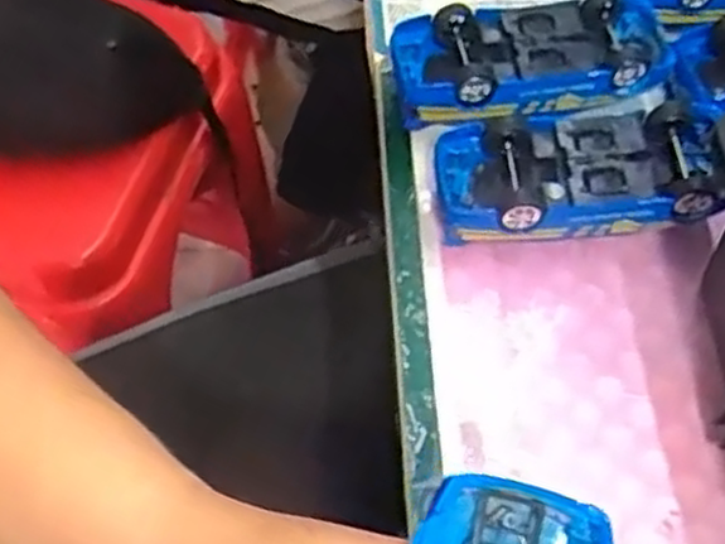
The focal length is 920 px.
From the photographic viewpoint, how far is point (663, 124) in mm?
419

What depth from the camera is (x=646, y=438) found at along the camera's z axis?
1.247ft

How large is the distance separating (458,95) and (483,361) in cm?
12.5

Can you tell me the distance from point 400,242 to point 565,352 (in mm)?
89

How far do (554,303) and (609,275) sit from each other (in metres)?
0.03

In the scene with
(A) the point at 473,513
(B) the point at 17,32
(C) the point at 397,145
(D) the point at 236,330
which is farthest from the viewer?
(B) the point at 17,32

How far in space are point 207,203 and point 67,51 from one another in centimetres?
43.0

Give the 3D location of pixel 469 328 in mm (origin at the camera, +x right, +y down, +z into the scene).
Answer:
(47, 25, 406)

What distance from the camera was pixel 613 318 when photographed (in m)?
0.41

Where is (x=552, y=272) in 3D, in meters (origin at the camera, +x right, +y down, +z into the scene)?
(0.087, 0.000, 0.424)

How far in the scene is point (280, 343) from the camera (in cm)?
53.9

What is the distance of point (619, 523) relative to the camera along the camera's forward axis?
360mm

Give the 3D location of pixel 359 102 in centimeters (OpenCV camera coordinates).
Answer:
(-0.3, -18.2, 100.4)

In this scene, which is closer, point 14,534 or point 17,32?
point 14,534

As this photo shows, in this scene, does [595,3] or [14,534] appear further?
[595,3]

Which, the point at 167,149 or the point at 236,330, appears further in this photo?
the point at 167,149

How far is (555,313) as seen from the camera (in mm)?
411

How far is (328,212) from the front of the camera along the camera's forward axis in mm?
1161

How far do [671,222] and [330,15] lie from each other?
0.56 meters

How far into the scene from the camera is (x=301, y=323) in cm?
54.5

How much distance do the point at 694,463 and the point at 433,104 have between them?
196 mm

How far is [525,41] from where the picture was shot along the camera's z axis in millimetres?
445

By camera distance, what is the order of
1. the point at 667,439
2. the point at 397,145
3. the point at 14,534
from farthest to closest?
the point at 397,145 > the point at 667,439 > the point at 14,534
